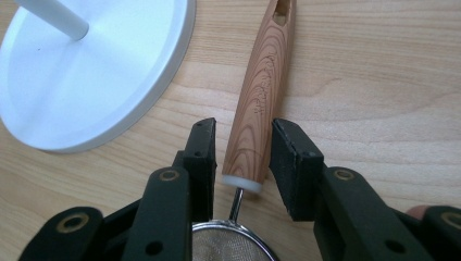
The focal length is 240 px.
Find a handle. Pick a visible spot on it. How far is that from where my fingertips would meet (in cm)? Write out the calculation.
Where the fingertips would meet: pixel (248, 144), depth ≈ 11.2 cm
Handle: pixel (245, 168), depth ≈ 11.0 cm
Forward = object depth - fingertip depth = 11.0 - 11.2 = -0.2 cm
Right of the fingertips ≈ -0.2 cm
Down from the fingertips ≈ 1.1 cm
Straight-line distance = sqrt(forward^2 + right^2 + down^2) = sqrt((-0.2)^2 + (-0.2)^2 + 1.1^2) = 1.1 cm
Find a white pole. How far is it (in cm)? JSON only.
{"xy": [57, 13], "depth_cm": 17.9}
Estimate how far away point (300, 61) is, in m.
0.14
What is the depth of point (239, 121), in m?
0.12
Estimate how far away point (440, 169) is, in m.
0.11
